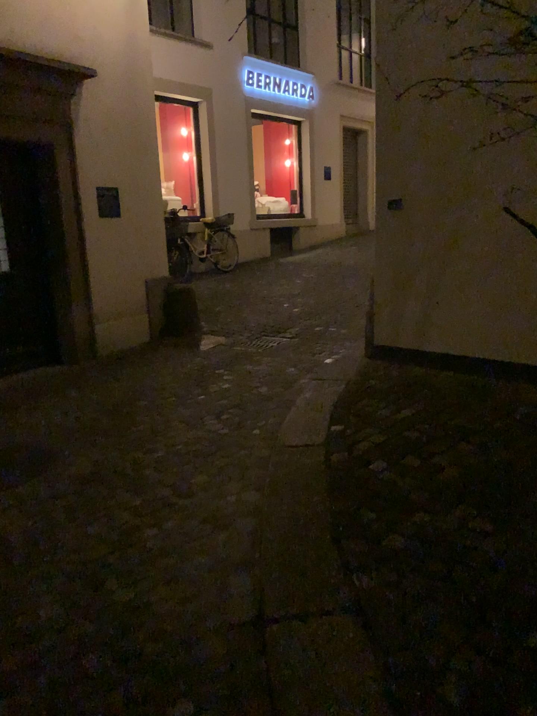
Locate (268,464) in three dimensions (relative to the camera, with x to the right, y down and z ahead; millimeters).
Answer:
(6, 584, 3037)

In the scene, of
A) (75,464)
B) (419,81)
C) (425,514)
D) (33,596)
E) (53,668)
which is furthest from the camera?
(419,81)

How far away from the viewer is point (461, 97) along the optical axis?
3812 mm

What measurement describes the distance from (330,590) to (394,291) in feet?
9.44

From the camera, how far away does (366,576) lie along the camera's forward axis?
2002 mm

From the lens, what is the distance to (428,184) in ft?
13.5

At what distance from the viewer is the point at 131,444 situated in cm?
348

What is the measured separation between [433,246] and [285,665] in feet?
10.4

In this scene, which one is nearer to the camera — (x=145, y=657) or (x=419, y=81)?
(x=145, y=657)

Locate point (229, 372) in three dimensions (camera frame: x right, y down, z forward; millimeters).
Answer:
(-308, 177, 4805)

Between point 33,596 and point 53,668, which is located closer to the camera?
point 53,668

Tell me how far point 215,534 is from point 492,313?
96.2 inches

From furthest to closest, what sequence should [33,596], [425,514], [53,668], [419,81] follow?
[419,81] → [425,514] → [33,596] → [53,668]

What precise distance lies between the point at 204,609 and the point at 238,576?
213 mm

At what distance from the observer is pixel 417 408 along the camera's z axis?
11.4ft

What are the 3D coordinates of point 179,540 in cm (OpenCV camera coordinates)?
(-37, 78, 245)

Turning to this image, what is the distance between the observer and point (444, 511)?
2.31 m

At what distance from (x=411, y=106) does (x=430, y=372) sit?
1.83 metres

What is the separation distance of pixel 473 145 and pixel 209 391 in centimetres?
244

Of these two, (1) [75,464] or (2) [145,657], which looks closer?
(2) [145,657]

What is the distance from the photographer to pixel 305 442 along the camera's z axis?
318 cm

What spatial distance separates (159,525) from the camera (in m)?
2.57

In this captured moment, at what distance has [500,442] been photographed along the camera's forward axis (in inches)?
114
